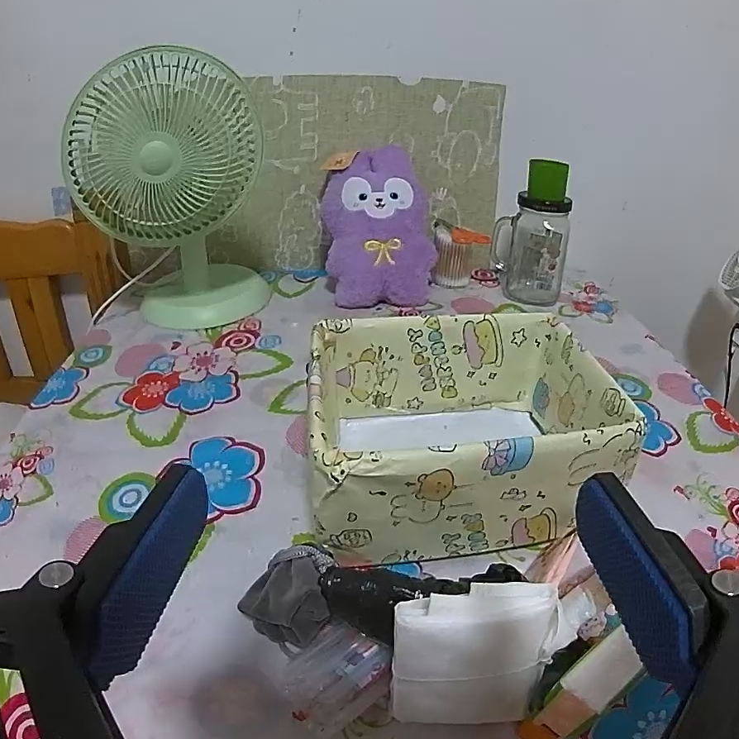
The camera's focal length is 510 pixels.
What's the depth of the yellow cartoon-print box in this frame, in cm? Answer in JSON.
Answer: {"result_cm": 26.9}
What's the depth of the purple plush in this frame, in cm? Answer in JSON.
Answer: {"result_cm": 61.6}
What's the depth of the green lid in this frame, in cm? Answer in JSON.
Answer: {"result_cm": 58.8}
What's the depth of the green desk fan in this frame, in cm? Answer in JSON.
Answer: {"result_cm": 42.6}
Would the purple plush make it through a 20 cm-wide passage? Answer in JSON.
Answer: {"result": true}
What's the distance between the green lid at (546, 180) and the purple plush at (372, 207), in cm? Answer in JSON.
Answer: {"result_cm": 21.9}
